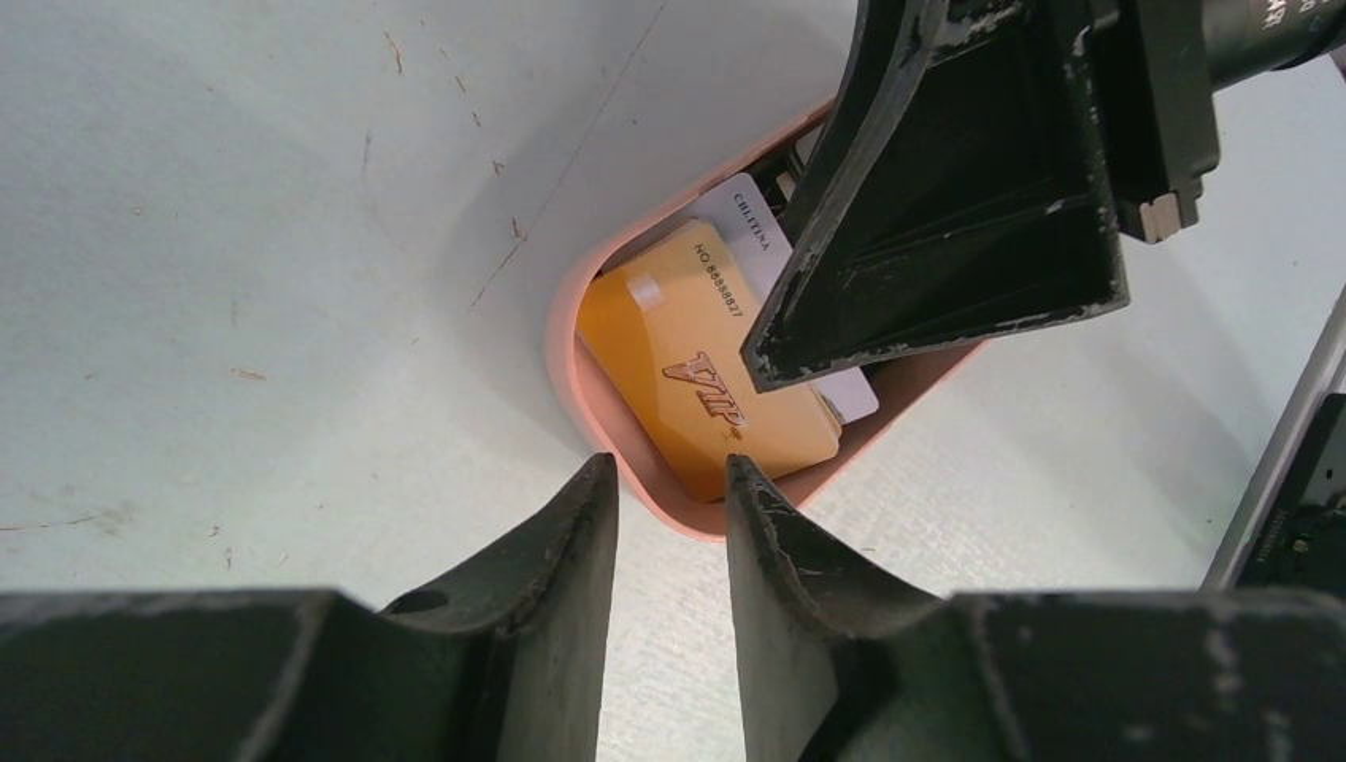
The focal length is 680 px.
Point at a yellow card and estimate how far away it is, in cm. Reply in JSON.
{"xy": [670, 308], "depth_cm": 20.6}
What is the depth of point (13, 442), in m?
0.17
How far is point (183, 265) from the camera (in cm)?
18.3
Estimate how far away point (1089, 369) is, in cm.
32.3
